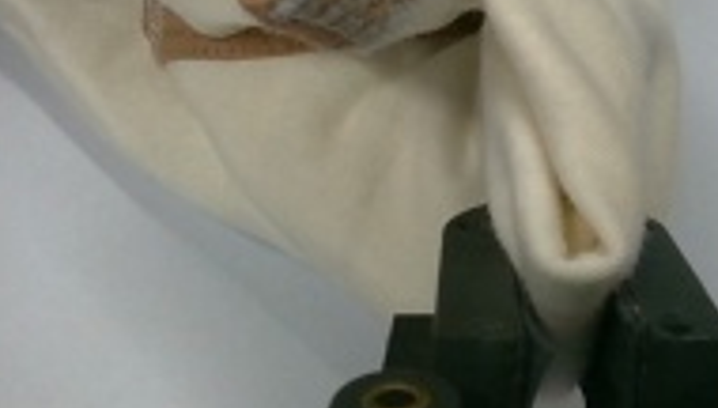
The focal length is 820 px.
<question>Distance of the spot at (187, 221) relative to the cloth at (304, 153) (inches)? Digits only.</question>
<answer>1.4</answer>
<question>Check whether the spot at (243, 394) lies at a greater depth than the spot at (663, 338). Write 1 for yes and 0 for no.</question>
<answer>1</answer>
